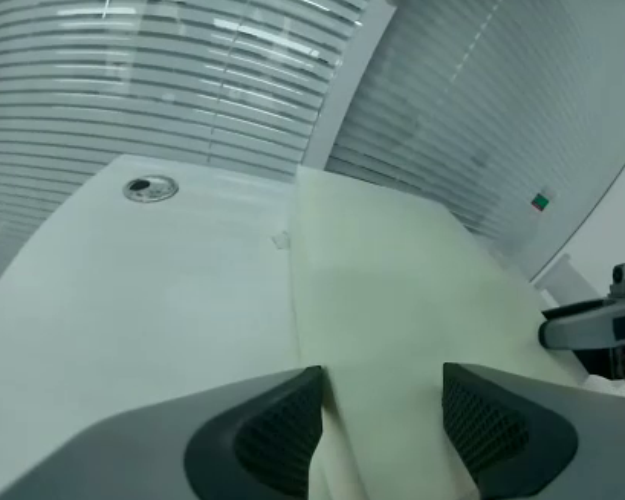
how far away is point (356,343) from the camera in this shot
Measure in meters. Around 0.097 m.
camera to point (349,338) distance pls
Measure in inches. Close to 3.9 in.
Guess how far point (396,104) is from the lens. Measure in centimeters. Point (396,104) sits about 33.4 cm away.
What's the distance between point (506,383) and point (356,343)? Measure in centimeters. roughly 6.3 cm
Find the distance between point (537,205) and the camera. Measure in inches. Point (537,205) sits about 12.2 in away.
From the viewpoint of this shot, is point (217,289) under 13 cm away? No.
